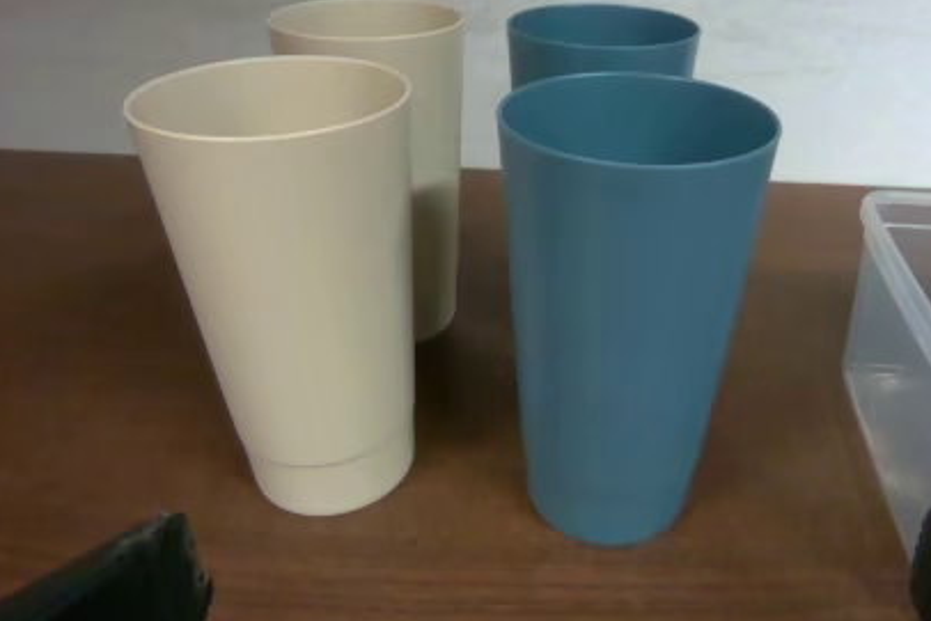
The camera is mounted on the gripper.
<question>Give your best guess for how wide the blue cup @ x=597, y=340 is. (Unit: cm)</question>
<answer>About 7.5 centimetres.</answer>
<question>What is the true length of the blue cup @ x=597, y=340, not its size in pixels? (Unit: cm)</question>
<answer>Estimated 18.1 centimetres.</answer>
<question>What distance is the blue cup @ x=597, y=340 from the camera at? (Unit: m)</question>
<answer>Roughly 0.238 metres.</answer>
